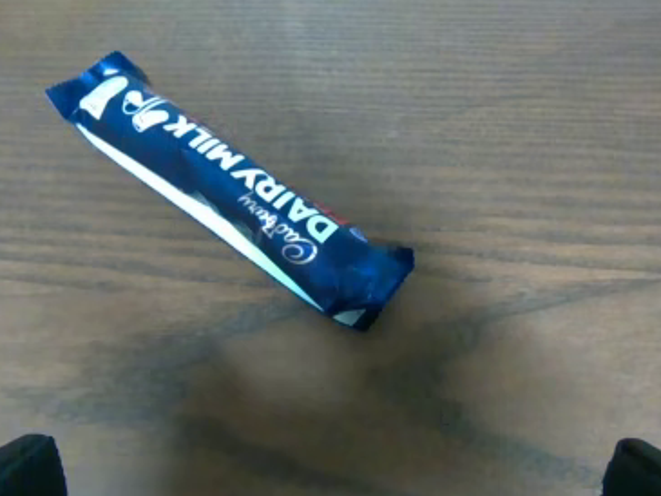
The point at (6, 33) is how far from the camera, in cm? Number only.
26.1
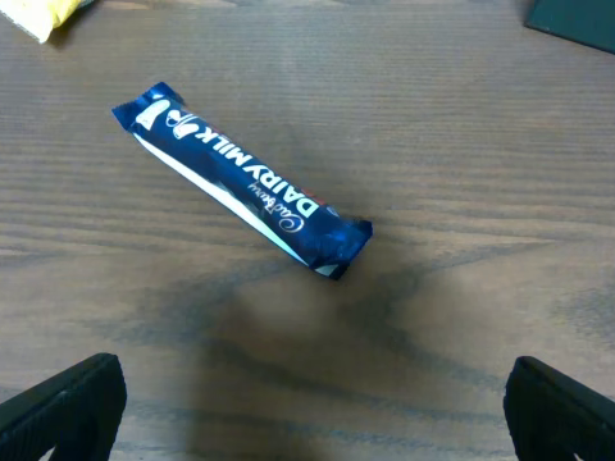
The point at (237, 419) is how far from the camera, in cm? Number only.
17.9
